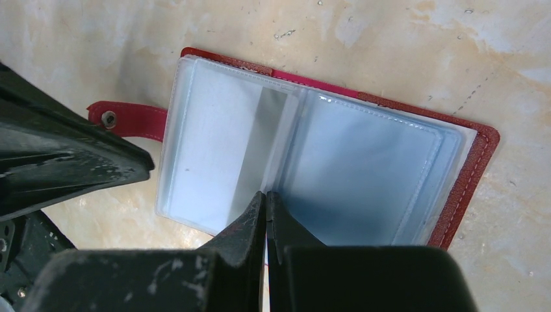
Measure the surface at (x=350, y=54) to the surface at (x=99, y=26), straight line. Use m. Tell me briefly. -> 0.177 meters or so.
Depth of the surface at (x=353, y=25) from the viewer? Use m. Tell me briefly. -> 0.128 meters from the camera.
Give the depth of the surface at (x=410, y=25) relative to the camera. Use m. Tell me briefly. -> Maybe 0.119 meters.
Estimate the camera's range to the surface at (x=99, y=26). Use m. Tell me briefly. -> About 0.195 meters from the camera.
What depth does the camera see the surface at (x=316, y=232) at? Use m. Tell me briefly. -> It's about 0.139 meters away.
What's the camera's distance to the surface at (x=461, y=210)? Use m. Tell me briefly. -> That's 0.119 meters.
The surface at (x=350, y=54) is how far from the camera? Use m. Tell me briefly. -> The camera is 0.131 meters from the surface at (x=350, y=54).
